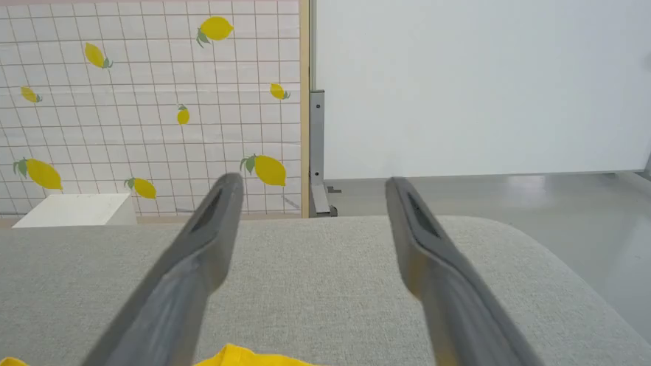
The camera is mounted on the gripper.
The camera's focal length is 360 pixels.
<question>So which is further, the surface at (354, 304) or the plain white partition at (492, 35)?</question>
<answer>Farther: the plain white partition at (492, 35)</answer>
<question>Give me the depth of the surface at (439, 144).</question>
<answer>It's 1.133 m away.</answer>
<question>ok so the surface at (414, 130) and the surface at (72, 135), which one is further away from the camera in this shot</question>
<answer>I'd go with the surface at (414, 130).</answer>
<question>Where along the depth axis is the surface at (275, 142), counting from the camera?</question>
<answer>About 0.889 m from the camera.</answer>
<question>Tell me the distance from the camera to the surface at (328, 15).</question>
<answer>Depth: 0.923 m.</answer>
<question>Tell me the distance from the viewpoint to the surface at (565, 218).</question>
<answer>It's about 1.112 m away.</answer>
